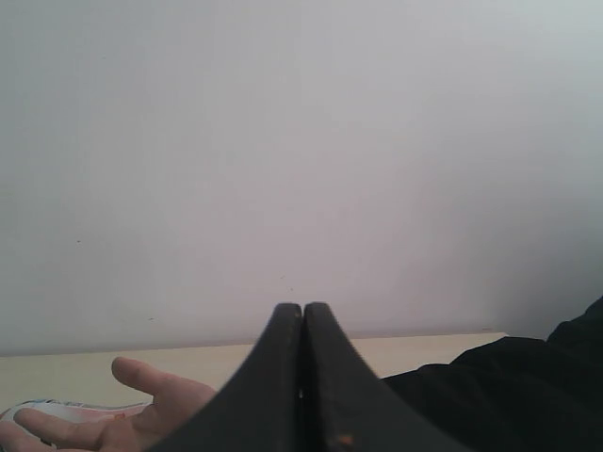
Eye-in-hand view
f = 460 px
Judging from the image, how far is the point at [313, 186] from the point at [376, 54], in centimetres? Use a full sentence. The direct distance between the point at [313, 186] and the point at [376, 54] works out to 19.2cm.
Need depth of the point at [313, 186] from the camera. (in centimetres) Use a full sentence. The range from the camera to the point at [313, 186] is 64.7cm.
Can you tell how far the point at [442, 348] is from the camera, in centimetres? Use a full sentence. Looking through the camera, the point at [442, 348] is about 69.3cm away.
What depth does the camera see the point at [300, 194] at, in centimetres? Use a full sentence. The distance from the camera to the point at [300, 194] is 64.8cm.
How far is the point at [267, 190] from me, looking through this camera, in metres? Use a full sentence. Looking through the camera, the point at [267, 190] is about 0.640m away.
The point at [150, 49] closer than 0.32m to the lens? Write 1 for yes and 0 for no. 0
